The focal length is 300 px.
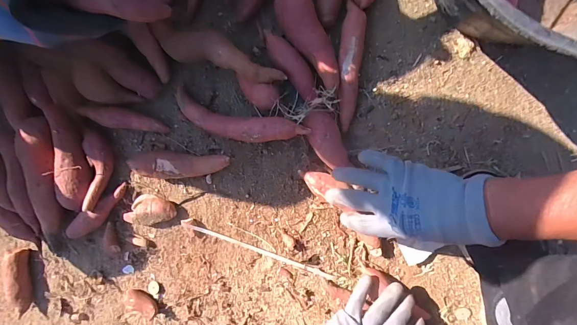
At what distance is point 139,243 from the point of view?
0.464m

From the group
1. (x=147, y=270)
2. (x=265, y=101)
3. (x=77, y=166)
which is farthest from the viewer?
(x=147, y=270)

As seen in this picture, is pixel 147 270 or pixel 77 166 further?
pixel 147 270

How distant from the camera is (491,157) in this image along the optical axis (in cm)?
38.5

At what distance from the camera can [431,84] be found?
1.271 feet

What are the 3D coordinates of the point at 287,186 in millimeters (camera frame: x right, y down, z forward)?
(-1, 35, 435)

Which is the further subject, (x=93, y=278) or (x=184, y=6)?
(x=93, y=278)

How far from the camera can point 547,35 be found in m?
0.214

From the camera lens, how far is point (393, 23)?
38.7 cm

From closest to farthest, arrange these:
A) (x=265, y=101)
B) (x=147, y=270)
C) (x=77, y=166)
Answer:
(x=265, y=101) < (x=77, y=166) < (x=147, y=270)

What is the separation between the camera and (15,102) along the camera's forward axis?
0.440 metres

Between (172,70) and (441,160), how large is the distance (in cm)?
39.1

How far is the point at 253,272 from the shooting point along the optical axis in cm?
45.0

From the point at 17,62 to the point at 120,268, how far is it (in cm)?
34.1

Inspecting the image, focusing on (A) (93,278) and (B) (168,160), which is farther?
(A) (93,278)

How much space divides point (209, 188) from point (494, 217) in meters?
0.349

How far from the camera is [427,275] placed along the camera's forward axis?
410mm

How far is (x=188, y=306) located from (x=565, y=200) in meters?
0.476

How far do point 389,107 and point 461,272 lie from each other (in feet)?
0.800

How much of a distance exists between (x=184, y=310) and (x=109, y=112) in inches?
12.63

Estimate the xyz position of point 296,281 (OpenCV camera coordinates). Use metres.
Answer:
(0.012, 0.175, 0.438)

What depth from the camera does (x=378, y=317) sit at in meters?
0.358

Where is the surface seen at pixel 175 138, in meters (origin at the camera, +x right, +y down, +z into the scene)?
(-0.168, -0.035, 0.445)
